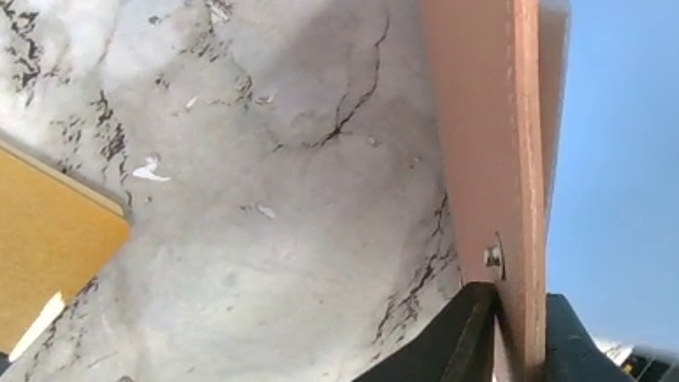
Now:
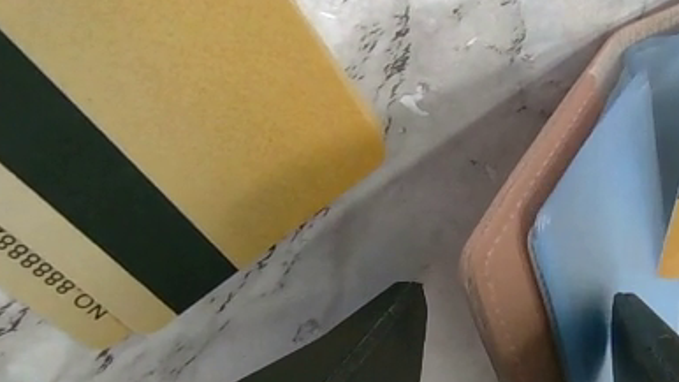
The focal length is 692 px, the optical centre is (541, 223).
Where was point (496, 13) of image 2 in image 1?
[208, 70]
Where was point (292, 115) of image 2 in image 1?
[11, 219]
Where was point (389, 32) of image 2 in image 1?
[91, 119]
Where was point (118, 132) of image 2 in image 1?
out of view
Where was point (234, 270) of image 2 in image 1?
[13, 358]
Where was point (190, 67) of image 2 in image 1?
out of view
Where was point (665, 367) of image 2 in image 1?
on the gripper
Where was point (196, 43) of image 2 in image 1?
out of view
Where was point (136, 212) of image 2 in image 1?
out of view
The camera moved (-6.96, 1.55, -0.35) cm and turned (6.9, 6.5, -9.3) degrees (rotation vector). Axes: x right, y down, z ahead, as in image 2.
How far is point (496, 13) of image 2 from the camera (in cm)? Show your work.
In image 1: (208, 70)
Lens distortion: small
Corrected for the turn = (208, 70) rotated by (-6.9, -6.5, 9.3) degrees = (140, 89)
Parallax in x = 140 - 496 = -356 px
Pixels from centre = 140 - 541 = -401 px
Depth = (focal length × move right - pixels from centre × move ahead) / parallax = (692 × (-6.96) - (-401) × (-0.35)) / (-356) = (-4816.32 - 140.35) / (-356) = -4956.67 / (-356) = 13.9 cm
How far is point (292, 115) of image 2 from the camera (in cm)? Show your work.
In image 1: (11, 219)
Lens distortion: too large to triangulate
Depth ≈ 11.9 cm
